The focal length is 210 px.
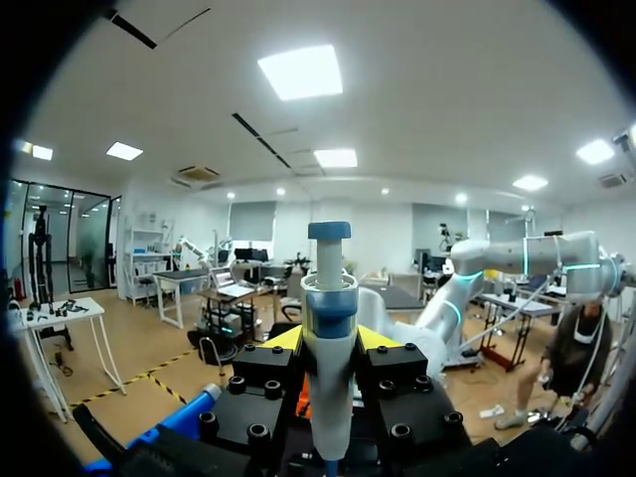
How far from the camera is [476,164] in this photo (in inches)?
98.70

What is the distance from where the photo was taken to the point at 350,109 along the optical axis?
70.93 inches

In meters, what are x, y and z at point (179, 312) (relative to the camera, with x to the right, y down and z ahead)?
(-2.106, 0.910, 2.342)

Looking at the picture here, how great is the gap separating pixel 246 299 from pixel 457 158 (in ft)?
10.95

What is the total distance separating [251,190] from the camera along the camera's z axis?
14.945 ft

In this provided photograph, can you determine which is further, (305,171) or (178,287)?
(305,171)

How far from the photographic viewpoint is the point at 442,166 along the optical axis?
9.456 feet

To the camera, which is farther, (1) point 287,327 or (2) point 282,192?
(2) point 282,192

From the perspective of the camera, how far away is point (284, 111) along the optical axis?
183.4 centimetres

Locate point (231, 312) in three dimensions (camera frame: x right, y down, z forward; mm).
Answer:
(-1327, 879, 2575)

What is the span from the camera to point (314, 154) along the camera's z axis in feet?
9.51

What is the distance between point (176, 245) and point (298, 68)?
2.43 meters

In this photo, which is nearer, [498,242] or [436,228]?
[498,242]

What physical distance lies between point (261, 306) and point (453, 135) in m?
4.26

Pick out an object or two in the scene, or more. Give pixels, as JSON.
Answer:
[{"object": "pipette", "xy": [330, 328]}]

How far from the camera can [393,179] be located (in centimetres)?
358.2

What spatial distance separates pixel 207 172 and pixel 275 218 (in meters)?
2.54

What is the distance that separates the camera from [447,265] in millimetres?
4722
